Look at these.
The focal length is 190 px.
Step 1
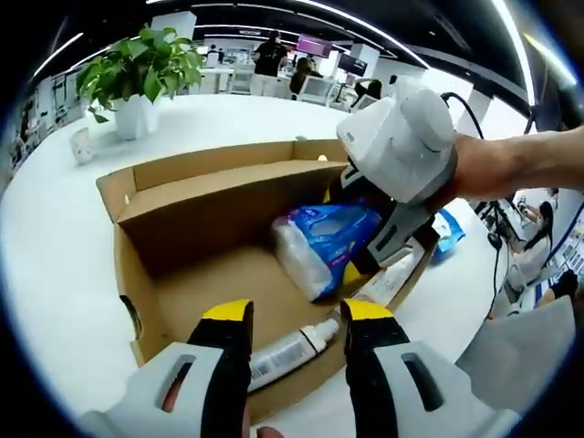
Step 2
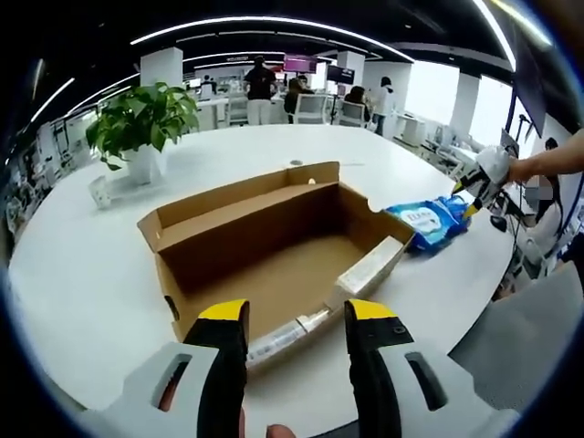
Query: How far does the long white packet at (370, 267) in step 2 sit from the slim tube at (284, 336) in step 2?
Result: The segment joining the slim tube at (284, 336) in step 2 and the long white packet at (370, 267) in step 2 has a length of 0.123 m.
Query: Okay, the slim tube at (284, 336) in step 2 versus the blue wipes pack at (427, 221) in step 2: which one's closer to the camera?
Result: Between the slim tube at (284, 336) in step 2 and the blue wipes pack at (427, 221) in step 2, the lens is nearest to the slim tube.
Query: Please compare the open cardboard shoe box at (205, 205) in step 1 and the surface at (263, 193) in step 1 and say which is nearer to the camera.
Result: Checking the open cardboard shoe box at (205, 205) in step 1 against the surface at (263, 193) in step 1, the one with less depth is the open cardboard shoe box at (205, 205) in step 1.
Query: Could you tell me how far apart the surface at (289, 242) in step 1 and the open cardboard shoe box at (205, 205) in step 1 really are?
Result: The Euclidean distance from the surface at (289, 242) in step 1 to the open cardboard shoe box at (205, 205) in step 1 measures 0.092 m.
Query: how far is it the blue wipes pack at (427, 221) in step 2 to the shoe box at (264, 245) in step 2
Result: distance from the blue wipes pack at (427, 221) in step 2 to the shoe box at (264, 245) in step 2 is roughly 0.322 m
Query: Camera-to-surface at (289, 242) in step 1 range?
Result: The surface at (289, 242) in step 1 appears at a camera distance of 0.199 m.
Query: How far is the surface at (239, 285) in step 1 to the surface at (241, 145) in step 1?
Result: distance from the surface at (239, 285) in step 1 to the surface at (241, 145) in step 1 is roughly 0.222 m
